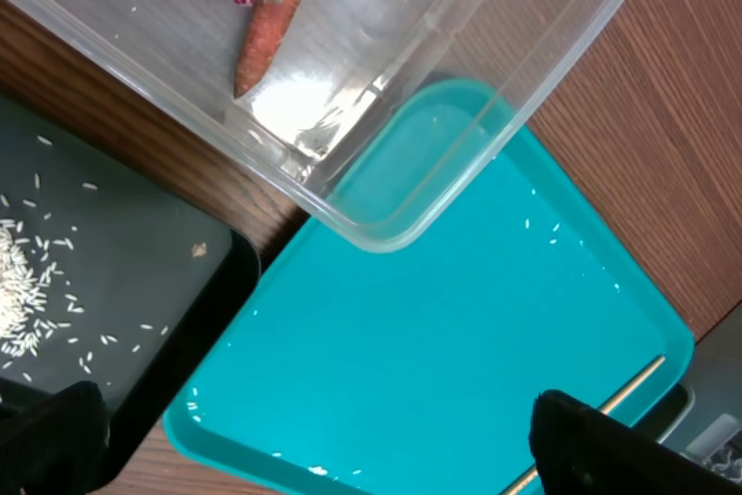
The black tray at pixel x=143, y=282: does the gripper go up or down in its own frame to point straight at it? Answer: down
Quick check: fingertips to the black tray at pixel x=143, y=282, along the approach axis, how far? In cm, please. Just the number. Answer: 15.0
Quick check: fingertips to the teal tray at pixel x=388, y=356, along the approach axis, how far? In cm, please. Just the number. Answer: 19.1
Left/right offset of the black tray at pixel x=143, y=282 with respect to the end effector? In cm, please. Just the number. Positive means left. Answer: +10.1
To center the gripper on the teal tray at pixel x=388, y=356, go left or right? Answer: right
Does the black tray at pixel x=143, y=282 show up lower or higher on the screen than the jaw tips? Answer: higher
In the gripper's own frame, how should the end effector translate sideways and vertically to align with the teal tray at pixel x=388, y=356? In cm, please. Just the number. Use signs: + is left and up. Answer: [-5.1, -14.5]
